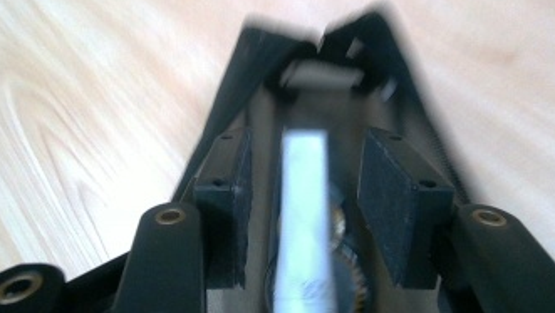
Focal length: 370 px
what depth is the white stick seen at (302, 218) at
(Unit: cm) Roughly is fine. 14
If you stretched a string from the pouch seen at (252, 82) straight to the white stick seen at (302, 218), how long would it be? (Unit: cm) Roughly is fine. 6
Find out if the pouch seen at (252, 82) is farther than 7 cm from the camera
(yes/no) yes
Work out how far the point at (503, 106) is from the camera's viewpoint. (Unit: cm) Roughly is fine. 19
Depth estimate for the point at (357, 97), please. (Unit: cm) Roughly is fine. 20
Please identify which of the point at (472, 166) and the point at (86, 292) is nearest the camera. point at (86, 292)
